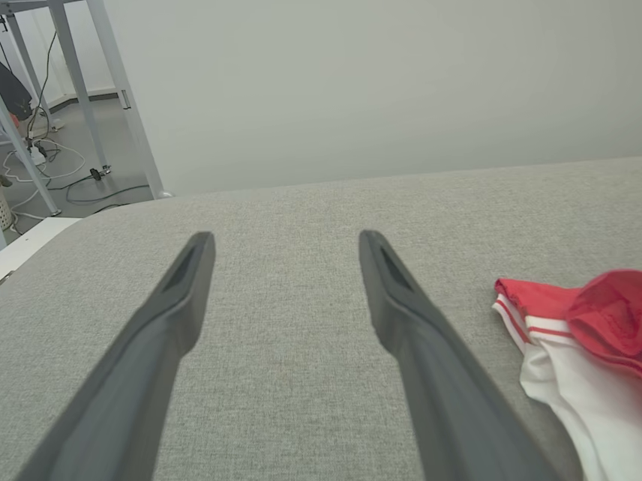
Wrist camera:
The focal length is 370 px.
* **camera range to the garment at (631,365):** 19 cm.
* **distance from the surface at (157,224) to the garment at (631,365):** 40 cm.
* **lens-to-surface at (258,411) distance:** 22 cm.
